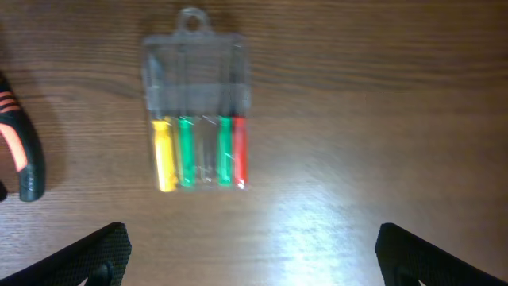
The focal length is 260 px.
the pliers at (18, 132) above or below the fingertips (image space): above
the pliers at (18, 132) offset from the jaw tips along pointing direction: 9.4 cm
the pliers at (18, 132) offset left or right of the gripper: 16.5 cm to the left
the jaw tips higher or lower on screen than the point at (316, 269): higher
